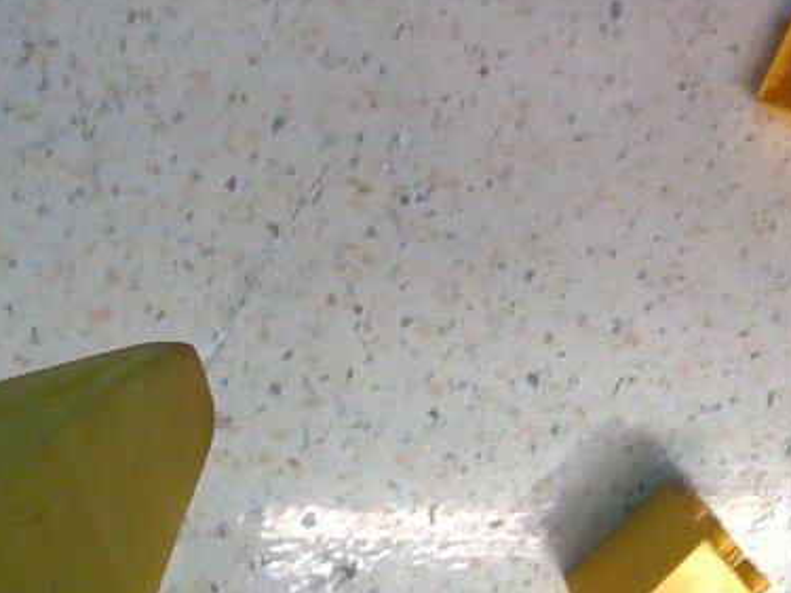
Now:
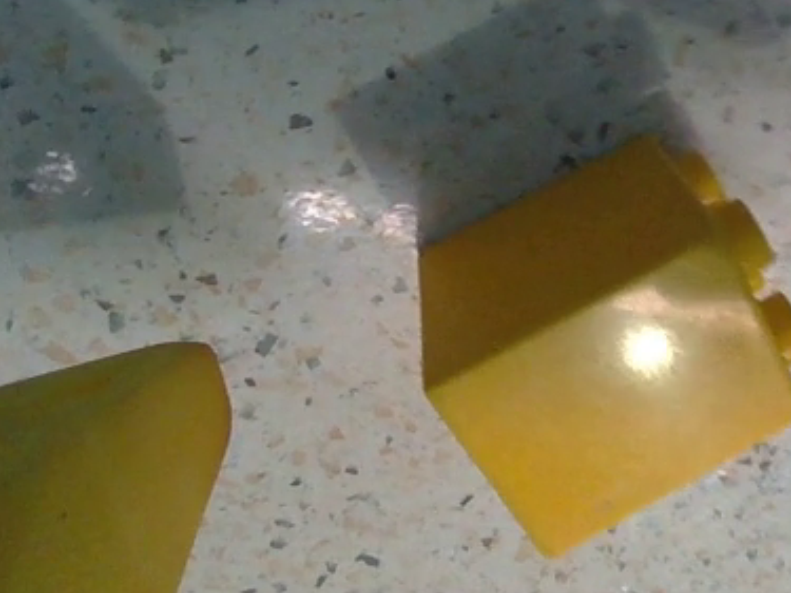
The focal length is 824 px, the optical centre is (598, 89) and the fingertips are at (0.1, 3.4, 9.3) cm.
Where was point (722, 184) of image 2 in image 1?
[706, 503]
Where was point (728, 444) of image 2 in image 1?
out of view
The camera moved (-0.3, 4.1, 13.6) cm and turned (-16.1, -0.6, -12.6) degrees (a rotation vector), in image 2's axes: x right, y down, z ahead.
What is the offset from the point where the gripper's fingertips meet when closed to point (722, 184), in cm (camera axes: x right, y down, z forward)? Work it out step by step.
In image 1: (706, 503)
Lens distortion: too large to triangulate
Depth by eye ≈ 12.7 cm
Right of the camera = (x - centre x) × depth / focal length = (722 - 598) × 12.7 / 824 = 1.9 cm
Down from the camera = (y - centre y) × depth / focal length = (184 - 89) × 12.7 / 824 = 1.5 cm
Offset = (right, down, depth) - fingertips = (1.9, 1.5, 12.7) - (0.1, 3.4, 9.3) = (1.8, -1.9, 3.4) cm
Would closing now pinch that exact spot? no
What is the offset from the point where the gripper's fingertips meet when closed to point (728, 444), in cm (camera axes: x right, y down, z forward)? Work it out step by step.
In image 1: out of view, so can't triangulate
Depth by eye ≈ 10.3 cm
Right of the camera = (x - centre x) × depth / focal length = (728 - 598) × 10.3 / 824 = 1.6 cm
Down from the camera = (y - centre y) × depth / focal length = (444 - 89) × 10.3 / 824 = 4.4 cm
Offset = (right, down, depth) - fingertips = (1.6, 4.4, 10.3) - (0.1, 3.4, 9.3) = (1.5, 1.0, 1.0) cm
Would closing now pinch that exact spot? maybe
